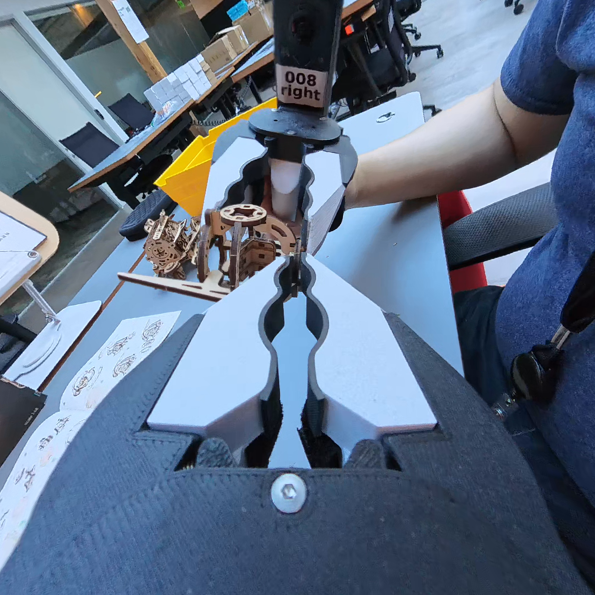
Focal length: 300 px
[request] Judge whether the spot at pixel (523,25) lies more than 1m away from the camera.
[reply] yes
[request] Judge whether the spot at pixel (311,279) lies more than 0.3m away from the camera.
[reply] no
[request] Judge whether the spot at pixel (226,97) lies more than 3m away from the camera.
[reply] yes
[request] Judge whether the spot at pixel (75,374) lies more than 0.8m away from the camera.
[reply] no
[request] Judge whether the spot at pixel (50,163) lies more than 2m away from the camera.
[reply] yes
[request] Judge whether the spot at pixel (467,365) lies more than 0.55m away from the camera.
[reply] no
[request] Length of the straight line joining the spot at pixel (311,279) and the spot at pixel (467,365) in m?
[reply] 0.286m
[request] What depth would a depth sensor at the camera report for the spot at pixel (420,118) in m?
[reply] 0.482m
